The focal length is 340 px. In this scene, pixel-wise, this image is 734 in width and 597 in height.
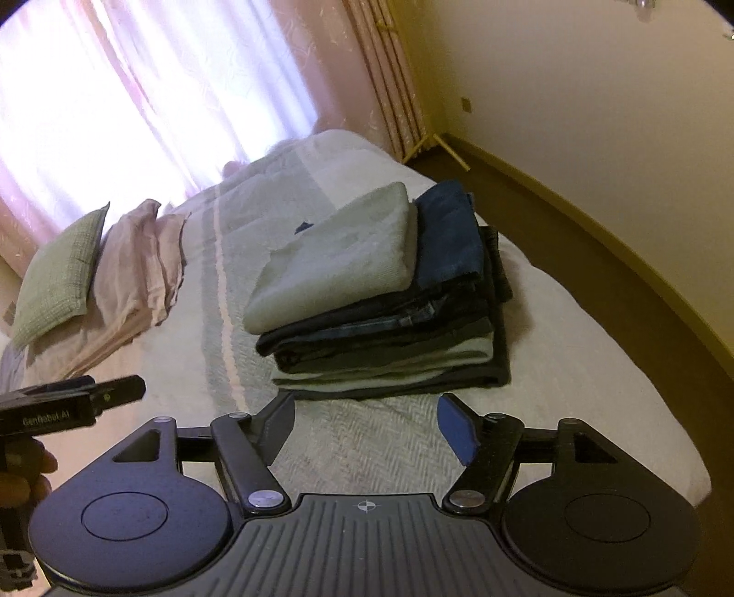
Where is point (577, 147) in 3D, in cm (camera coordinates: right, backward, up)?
(88.2, -100.6, 66.5)

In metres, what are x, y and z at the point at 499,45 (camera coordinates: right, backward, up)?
(0.635, -1.031, 1.186)

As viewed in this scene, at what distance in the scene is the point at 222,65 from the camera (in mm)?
1253

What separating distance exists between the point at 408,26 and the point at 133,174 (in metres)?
1.76

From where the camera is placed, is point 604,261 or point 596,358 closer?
point 596,358

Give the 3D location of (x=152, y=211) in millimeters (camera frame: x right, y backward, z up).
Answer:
(-600, -836, 305)

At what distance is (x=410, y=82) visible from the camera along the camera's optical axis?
5.425ft

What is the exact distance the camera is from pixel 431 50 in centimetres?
148.5

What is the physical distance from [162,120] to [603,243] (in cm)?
211.2

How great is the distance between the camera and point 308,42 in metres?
1.34

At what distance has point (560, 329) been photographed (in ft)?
1.17

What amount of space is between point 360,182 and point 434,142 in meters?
1.56

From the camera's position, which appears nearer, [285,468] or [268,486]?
[268,486]

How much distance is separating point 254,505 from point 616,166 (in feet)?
4.52

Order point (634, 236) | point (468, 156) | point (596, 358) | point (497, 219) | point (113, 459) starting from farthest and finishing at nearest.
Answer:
point (468, 156) → point (497, 219) → point (634, 236) → point (596, 358) → point (113, 459)

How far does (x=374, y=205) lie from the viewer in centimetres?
38.8

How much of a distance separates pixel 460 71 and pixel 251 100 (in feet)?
3.69

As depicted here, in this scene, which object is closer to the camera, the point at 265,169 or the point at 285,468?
the point at 285,468

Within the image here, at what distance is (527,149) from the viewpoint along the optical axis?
1.33 meters

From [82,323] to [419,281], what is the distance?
0.79m

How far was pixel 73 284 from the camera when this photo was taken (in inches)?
23.33

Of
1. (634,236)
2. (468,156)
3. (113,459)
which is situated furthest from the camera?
(468,156)

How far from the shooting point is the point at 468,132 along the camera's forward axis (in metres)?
1.73
